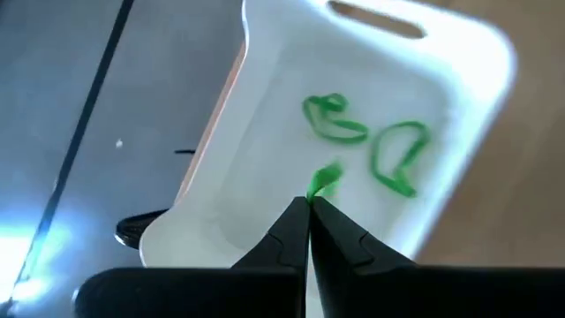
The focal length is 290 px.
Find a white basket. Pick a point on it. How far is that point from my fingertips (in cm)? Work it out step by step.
Where the fingertips would meet: pixel (310, 211), depth ≈ 11.0 cm
White basket: pixel (433, 79), depth ≈ 19.4 cm
Forward = object depth - fingertip depth = 19.4 - 11.0 = 8.4 cm
Right of the fingertips ≈ 9.1 cm
Down from the fingertips ≈ -7.5 cm
Total distance = √(forward² + right² + down²) = √(8.4² + 9.1² + (-7.5)²) = 14.5 cm
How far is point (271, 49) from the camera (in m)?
0.20
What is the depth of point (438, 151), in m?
0.20
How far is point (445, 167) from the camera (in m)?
0.19
